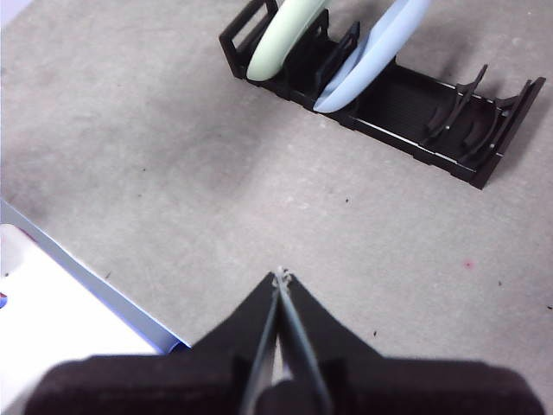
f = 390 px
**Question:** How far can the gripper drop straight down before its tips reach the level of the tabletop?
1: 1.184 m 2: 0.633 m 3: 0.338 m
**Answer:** 3

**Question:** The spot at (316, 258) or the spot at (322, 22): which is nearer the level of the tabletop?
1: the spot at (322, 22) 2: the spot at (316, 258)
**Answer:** 2

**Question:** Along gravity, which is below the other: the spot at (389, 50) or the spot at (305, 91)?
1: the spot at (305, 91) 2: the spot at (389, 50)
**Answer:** 1

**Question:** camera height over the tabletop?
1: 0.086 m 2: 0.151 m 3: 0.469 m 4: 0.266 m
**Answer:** 3

